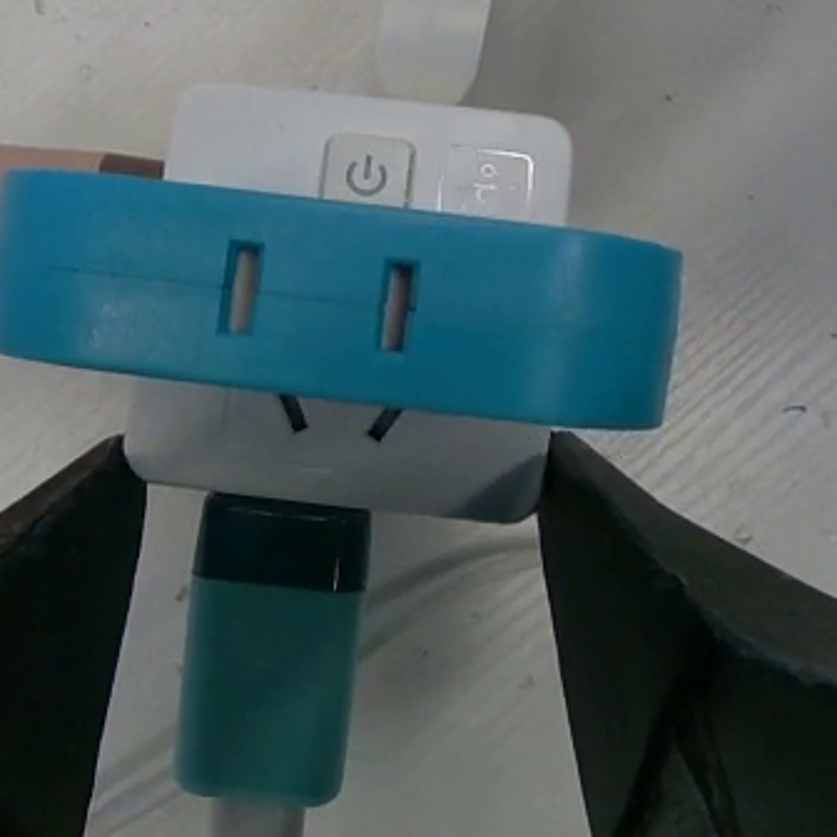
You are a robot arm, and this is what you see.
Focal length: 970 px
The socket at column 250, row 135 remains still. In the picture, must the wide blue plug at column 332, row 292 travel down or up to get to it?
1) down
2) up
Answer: 2)
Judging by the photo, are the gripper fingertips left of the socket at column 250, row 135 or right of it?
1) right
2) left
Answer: 1)
